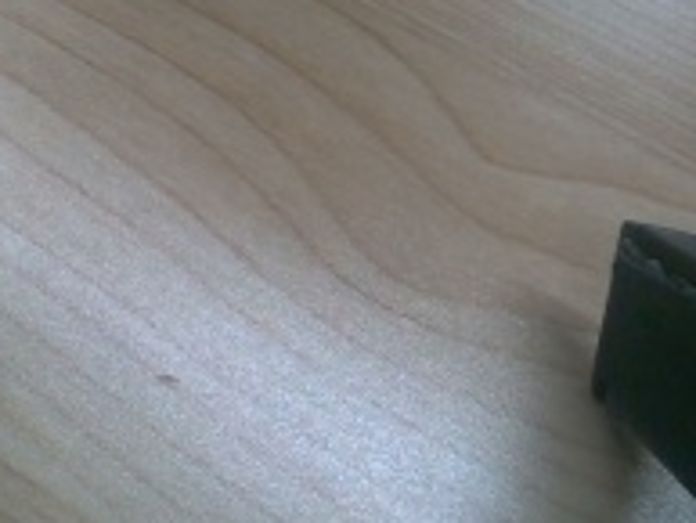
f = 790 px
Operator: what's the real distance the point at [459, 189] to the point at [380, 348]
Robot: Roughly 2.8 cm.
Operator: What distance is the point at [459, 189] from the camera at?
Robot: Roughly 11.9 cm.
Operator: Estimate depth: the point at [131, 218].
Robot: Roughly 10.8 cm.
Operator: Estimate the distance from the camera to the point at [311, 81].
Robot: Roughly 12.2 cm.
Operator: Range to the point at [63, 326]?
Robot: Roughly 10.0 cm.
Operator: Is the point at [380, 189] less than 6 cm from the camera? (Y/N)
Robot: N.
